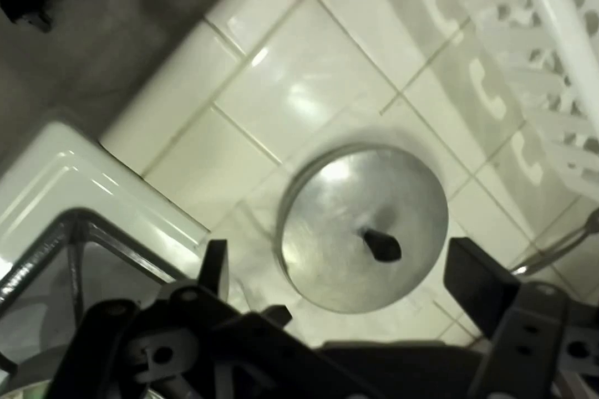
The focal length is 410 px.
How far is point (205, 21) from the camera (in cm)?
29.8
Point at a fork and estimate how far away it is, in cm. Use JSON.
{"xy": [552, 255], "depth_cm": 42.0}
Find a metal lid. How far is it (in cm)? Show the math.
Location: (355, 188)
Edges: (349, 313), (373, 144)
Span in the image = √((373 − 349)² + (313 − 144)²) = 171 px
True span ≈ 15.1 cm
Depth = focal length × true span / span in the image = 410 × 15.1 / 171 = 36.2 cm
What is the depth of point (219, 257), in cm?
13.9
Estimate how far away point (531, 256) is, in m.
0.417
